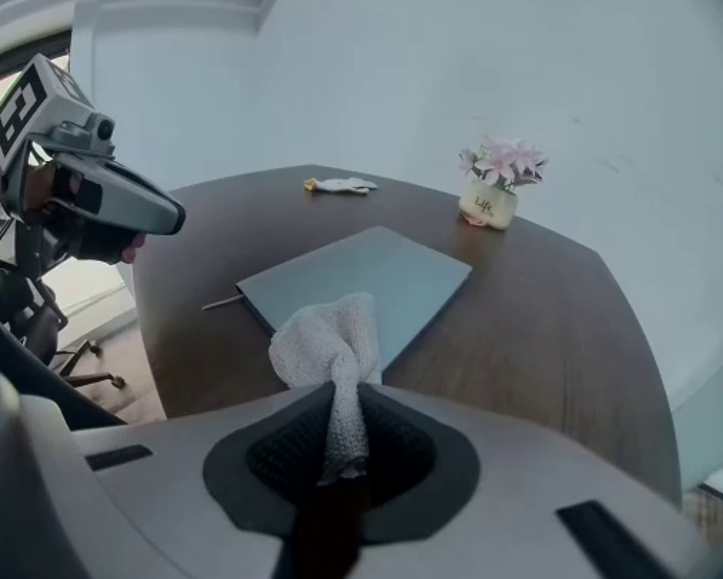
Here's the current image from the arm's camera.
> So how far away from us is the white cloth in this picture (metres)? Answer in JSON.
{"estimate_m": 0.129}
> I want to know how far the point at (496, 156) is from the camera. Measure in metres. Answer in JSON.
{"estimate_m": 0.330}
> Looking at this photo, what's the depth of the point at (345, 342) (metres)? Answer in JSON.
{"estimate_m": 0.130}
